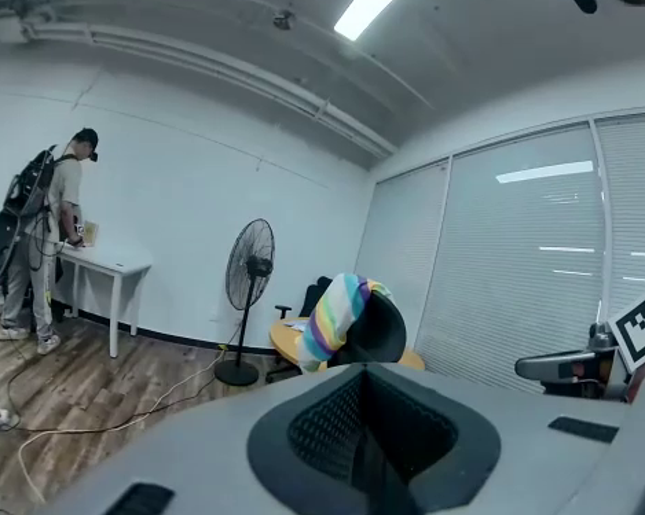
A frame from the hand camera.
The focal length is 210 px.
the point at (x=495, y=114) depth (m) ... 1.09
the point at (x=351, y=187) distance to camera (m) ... 2.61
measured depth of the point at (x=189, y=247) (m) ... 1.97
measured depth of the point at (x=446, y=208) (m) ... 1.39
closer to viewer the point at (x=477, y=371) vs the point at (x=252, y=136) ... point at (x=477, y=371)
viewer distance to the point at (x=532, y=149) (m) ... 0.81
